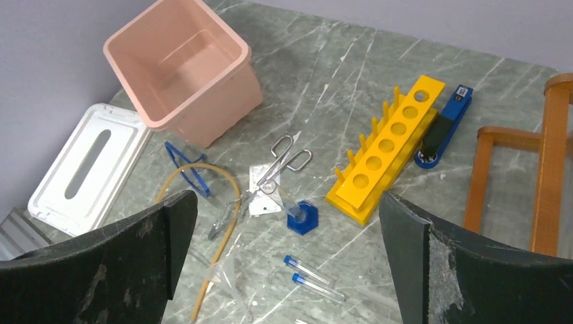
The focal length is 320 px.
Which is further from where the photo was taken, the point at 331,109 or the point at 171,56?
the point at 171,56

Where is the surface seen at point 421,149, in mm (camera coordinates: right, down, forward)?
(207, -19, 475)

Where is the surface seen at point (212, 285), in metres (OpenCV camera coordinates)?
(-0.123, 0.208, 0.533)

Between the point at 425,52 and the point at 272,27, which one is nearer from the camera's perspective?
the point at 425,52

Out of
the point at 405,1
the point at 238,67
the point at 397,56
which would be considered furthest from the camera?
the point at 397,56

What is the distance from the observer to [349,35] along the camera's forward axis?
2.149 feet

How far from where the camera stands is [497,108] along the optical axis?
0.505 metres

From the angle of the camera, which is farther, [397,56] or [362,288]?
[397,56]

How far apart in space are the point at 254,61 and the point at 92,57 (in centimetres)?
38.7

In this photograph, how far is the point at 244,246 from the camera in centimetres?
54.3

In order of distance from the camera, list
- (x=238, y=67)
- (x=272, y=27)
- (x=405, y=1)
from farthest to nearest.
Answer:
(x=272, y=27)
(x=405, y=1)
(x=238, y=67)

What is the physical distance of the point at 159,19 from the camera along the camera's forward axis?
0.663 meters

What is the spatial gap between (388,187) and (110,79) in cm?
72.8

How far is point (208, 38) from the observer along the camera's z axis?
2.430 feet

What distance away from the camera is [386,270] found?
460mm

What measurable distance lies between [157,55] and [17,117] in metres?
0.313

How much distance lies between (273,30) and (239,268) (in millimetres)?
525

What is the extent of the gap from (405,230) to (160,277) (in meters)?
0.090

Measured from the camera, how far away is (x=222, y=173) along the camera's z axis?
1.995ft

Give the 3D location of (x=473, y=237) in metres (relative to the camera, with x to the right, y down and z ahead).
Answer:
(0.052, 0.021, 0.085)

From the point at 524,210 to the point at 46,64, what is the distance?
3.045 feet

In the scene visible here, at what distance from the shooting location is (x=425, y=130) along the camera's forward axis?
1.629 ft

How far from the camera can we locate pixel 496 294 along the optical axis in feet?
0.196
